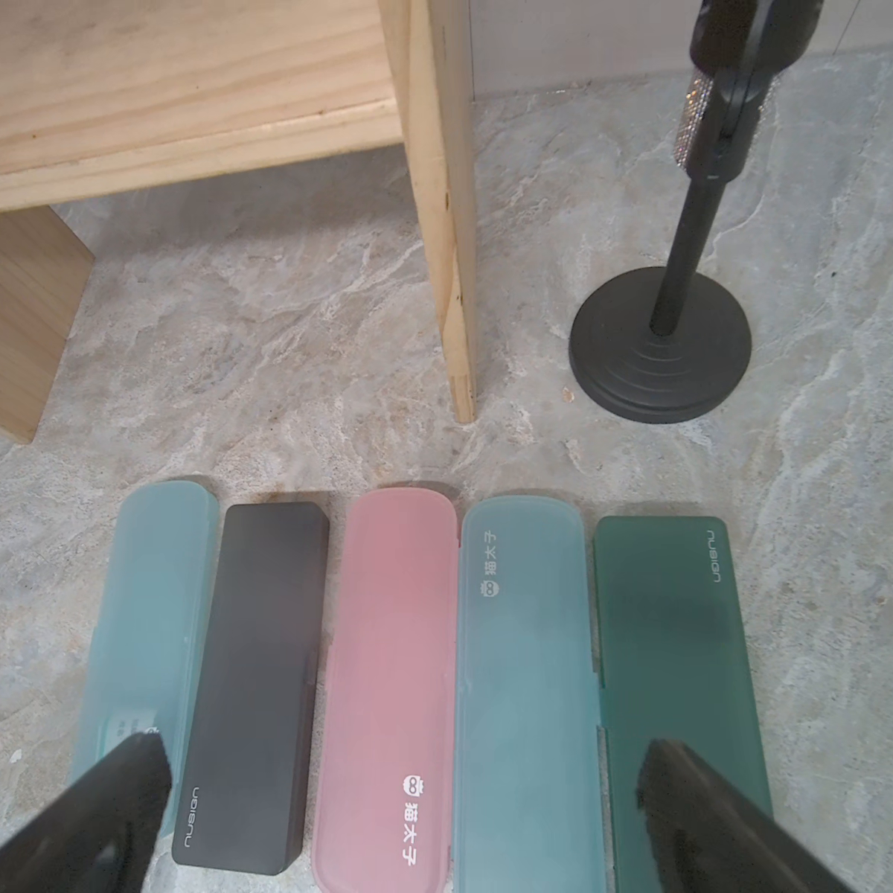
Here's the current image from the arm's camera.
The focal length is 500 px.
When adding a border on one side to centre the black case at (251, 730), which side is left without a border, left or right?
A) right
B) left
Answer: A
Where should a robot be, right or left of the black round-foot stand at (658, 379), to push it away from the side edge of the picture it's nearest?
A) left
B) right
Answer: B
